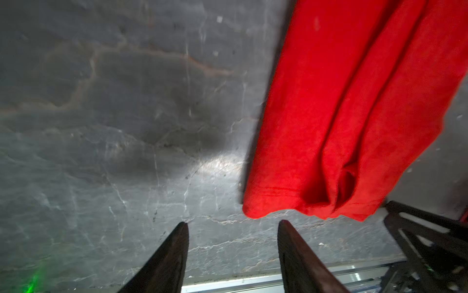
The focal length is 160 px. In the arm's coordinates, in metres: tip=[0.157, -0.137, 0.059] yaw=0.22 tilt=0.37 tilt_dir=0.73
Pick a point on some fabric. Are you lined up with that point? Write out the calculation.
Fabric: pixel (373, 64)
Going straight down, the gripper lands at: (213, 187)
Error right in the picture ≈ 0.138 m
Error up in the picture ≈ 0.093 m
Picture right, in the arm's axes = (cos(yaw), sin(yaw)) = (cos(0.22), sin(0.22)) = (0.976, 0.218)
Picture up, in the arm's axes = (-sin(yaw), cos(yaw)) = (-0.218, 0.976)
Move = error right × picture right + error up × picture up = 0.138 × (0.976, 0.218) + 0.093 × (-0.218, 0.976) = (0.114, 0.121) m
Target = tip + move = (0.157, -0.137) + (0.114, 0.121) = (0.271, -0.016) m
Distance to move = √(0.114² + 0.121²) = 0.166 m
Lined up (within 0.02 m)? 0.166 ≥ 0.02, so no
